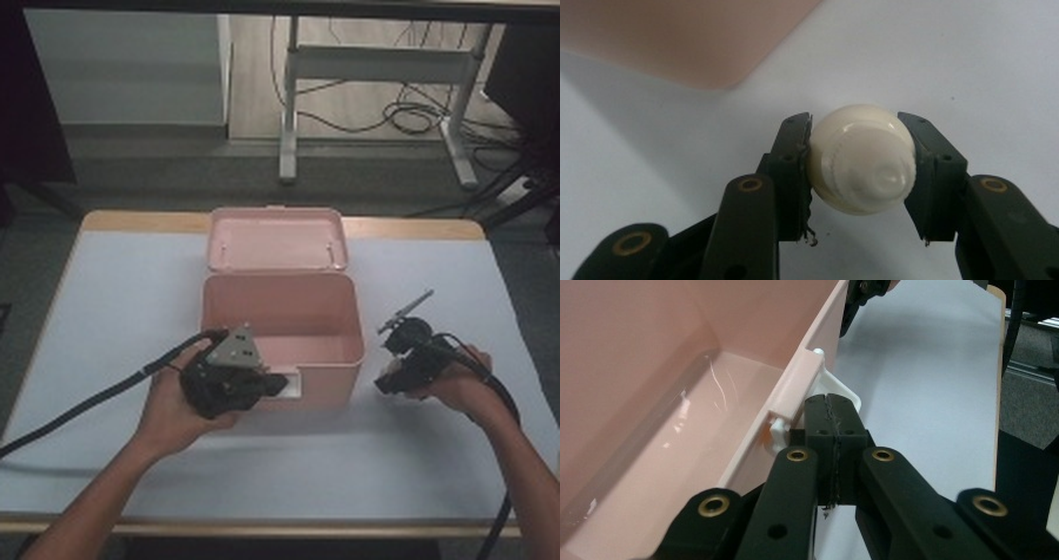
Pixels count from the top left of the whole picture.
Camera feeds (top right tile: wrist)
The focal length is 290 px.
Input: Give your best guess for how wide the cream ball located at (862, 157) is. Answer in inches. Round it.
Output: 1 inch
